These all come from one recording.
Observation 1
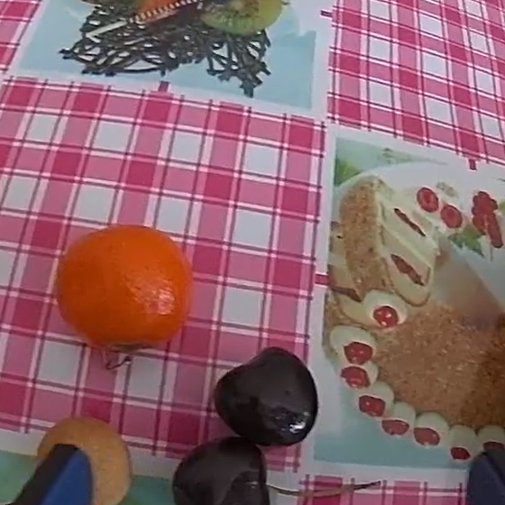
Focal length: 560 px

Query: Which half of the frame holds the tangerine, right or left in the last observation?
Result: left
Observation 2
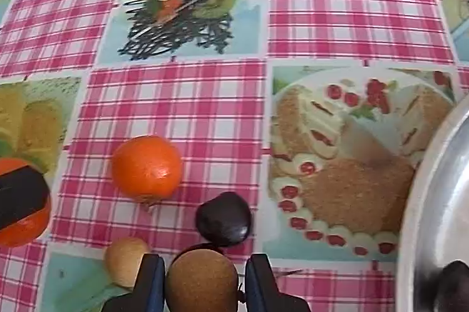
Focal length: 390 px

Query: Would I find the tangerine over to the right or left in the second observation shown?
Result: left
